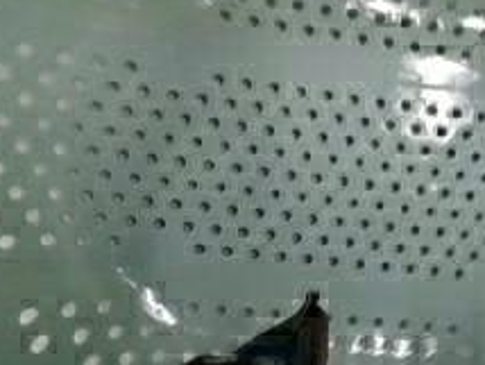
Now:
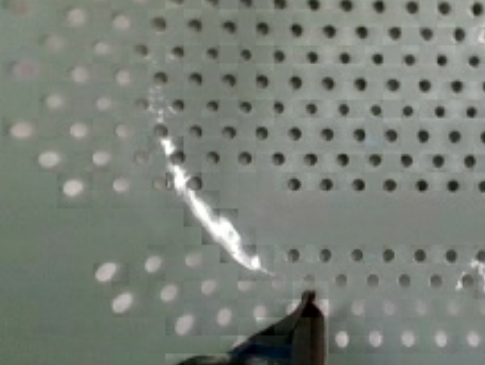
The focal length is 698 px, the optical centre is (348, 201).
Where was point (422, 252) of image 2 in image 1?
out of view
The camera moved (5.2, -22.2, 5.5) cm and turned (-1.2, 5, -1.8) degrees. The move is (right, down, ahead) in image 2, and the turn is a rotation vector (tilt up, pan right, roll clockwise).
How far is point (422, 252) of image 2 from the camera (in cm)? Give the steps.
Same point in image 1: out of view, so can't triangulate
Estimated depth: about 19.1 cm
